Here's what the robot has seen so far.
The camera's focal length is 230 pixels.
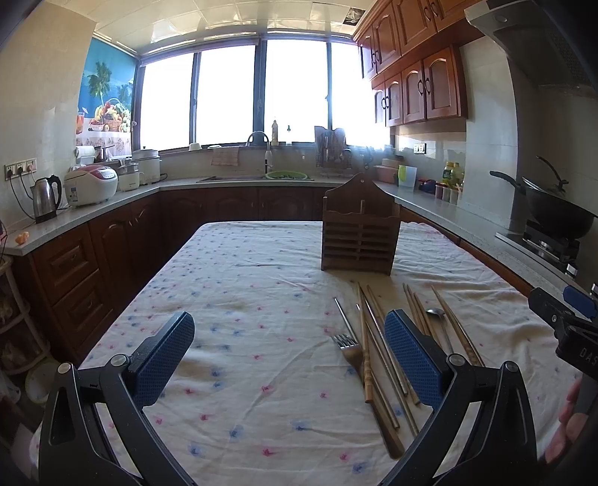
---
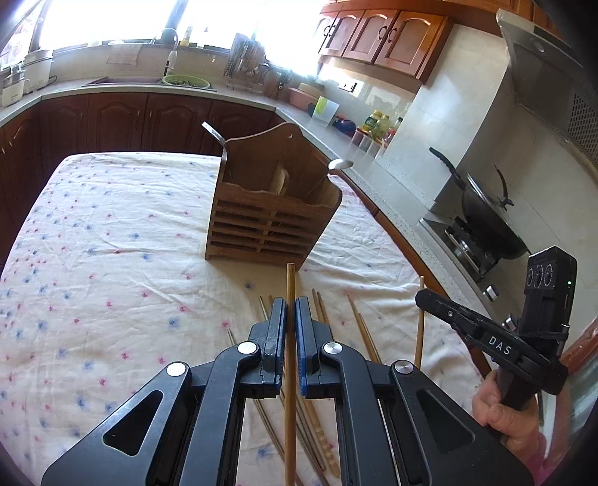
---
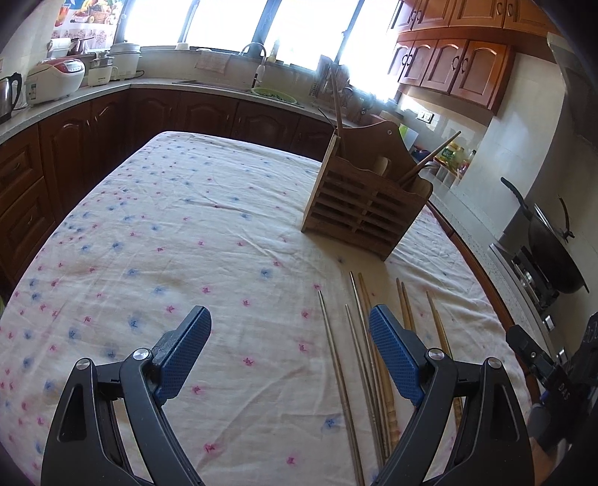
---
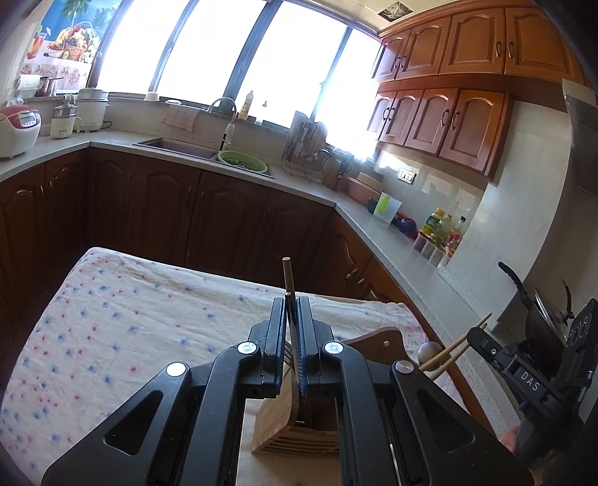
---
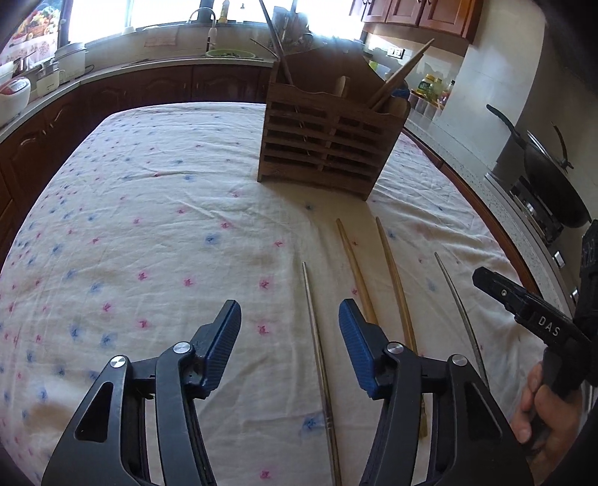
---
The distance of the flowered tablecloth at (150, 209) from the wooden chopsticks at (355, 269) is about 20.3 centimetres.
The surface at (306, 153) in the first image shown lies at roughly 185.2 centimetres from the camera.
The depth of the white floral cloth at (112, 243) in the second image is 24.3 centimetres.
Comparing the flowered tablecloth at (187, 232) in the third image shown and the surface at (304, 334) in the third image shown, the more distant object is the flowered tablecloth at (187, 232) in the third image shown.
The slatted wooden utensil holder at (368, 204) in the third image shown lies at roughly 28.3 centimetres from the camera.
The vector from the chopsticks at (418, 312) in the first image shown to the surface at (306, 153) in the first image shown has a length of 178.6 centimetres.
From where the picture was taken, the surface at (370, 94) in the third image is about 137.2 centimetres away.
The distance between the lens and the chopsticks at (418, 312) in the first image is 29.8 centimetres.
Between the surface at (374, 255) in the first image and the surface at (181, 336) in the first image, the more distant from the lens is the surface at (374, 255) in the first image.
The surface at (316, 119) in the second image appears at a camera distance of 119.5 centimetres.
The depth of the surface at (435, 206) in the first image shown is 85.3 centimetres.
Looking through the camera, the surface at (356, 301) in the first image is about 34.0 centimetres away.
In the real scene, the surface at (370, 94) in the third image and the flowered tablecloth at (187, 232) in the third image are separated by 173.9 centimetres, point to point.
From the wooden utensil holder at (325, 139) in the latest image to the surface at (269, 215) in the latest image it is 10.0 centimetres.
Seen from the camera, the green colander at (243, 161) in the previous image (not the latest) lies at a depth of 125.4 centimetres.
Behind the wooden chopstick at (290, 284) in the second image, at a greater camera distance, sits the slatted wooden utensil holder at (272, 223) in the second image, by 14.2 centimetres.
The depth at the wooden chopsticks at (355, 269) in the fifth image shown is 19.8 centimetres.
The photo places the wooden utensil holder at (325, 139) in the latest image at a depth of 22.0 centimetres.
